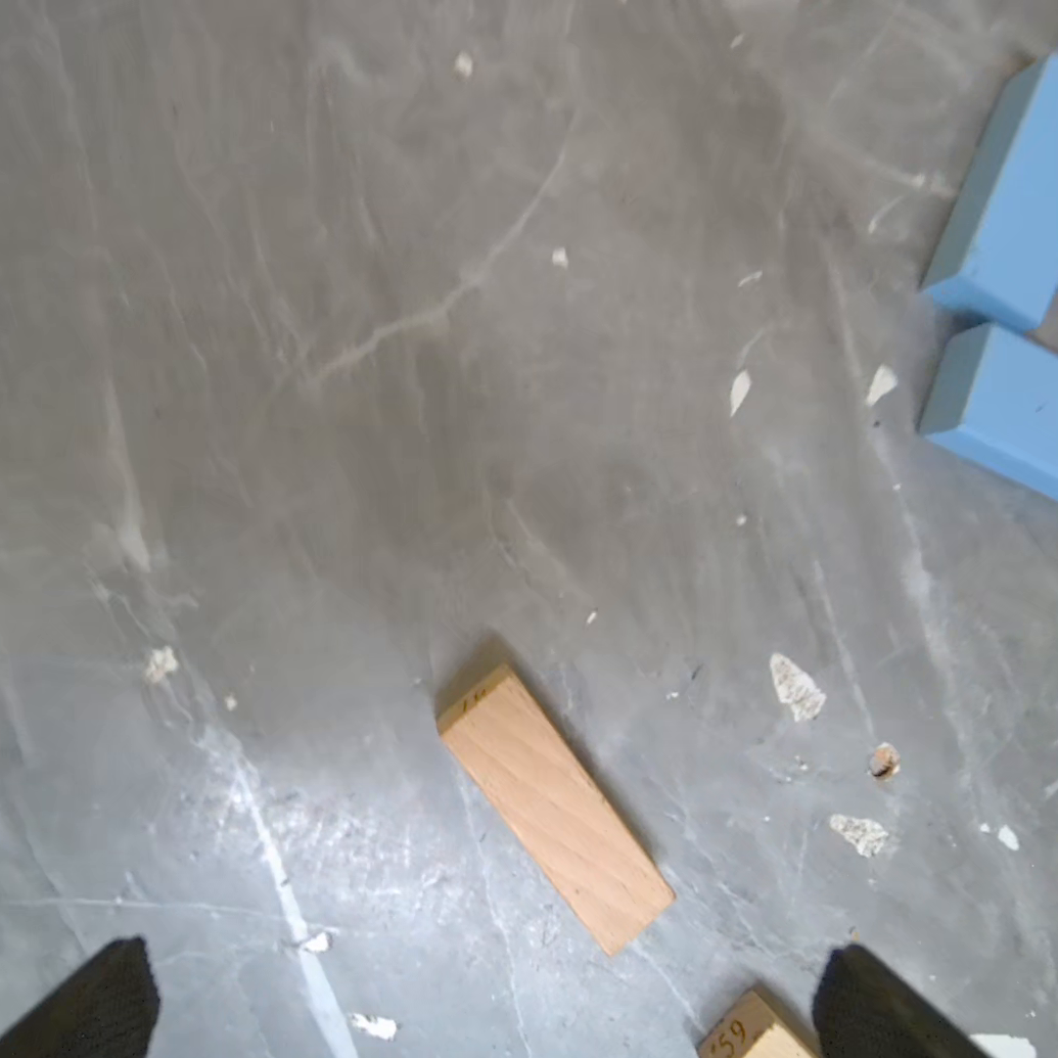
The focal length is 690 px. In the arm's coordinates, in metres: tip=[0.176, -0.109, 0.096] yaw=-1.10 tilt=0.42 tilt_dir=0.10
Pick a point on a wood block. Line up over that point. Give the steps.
Wood block: at (498, 730)
Where the gripper would land: (416, 763)
Offset right in the picture ≈ 0.019 m
Offset up in the picture ≈ 0.011 m
Picture right, in the arm's axes = (cos(yaw), sin(yaw)) = (cos(-1.10), sin(-1.10)) = (0.454, -0.891)
Picture up, in the arm's axes = (-sin(yaw), cos(yaw)) = (0.891, 0.454)
Move = offset right · picture right + offset up · picture up = 0.019 · (0.454, -0.891) + 0.011 · (0.891, 0.454) = (0.018, -0.012) m
Target = tip + move = (0.176, -0.109) + (0.018, -0.012) = (0.194, -0.121) m
Distance to move = √(0.018² + (-0.012)²) = 0.022 m
Already lined up (within 0.02 m)? 0.022 ≥ 0.02, so no
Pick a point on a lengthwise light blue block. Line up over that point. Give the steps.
Lengthwise light blue block: at (1056, 125)
Where the gripper would land: (416, 763)
Offset right in the picture ≈ 0.172 m
Offset up in the picture ≈ 0.160 m
Picture right, in the arm's axes = (cos(yaw), sin(yaw)) = (cos(-1.10), sin(-1.10)) = (0.454, -0.891)
Picture up, in the arm's axes = (-sin(yaw), cos(yaw)) = (0.891, 0.454)
Move = offset right · picture right + offset up · picture up = 0.172 · (0.454, -0.891) + 0.160 · (0.891, 0.454) = (0.221, -0.081) m
Target = tip + move = (0.176, -0.109) + (0.221, -0.081) = (0.397, -0.190) m
Distance to move = √(0.221² + (-0.081)²) = 0.235 m
Already lined up (within 0.02 m)? 0.235 ≥ 0.02, so no
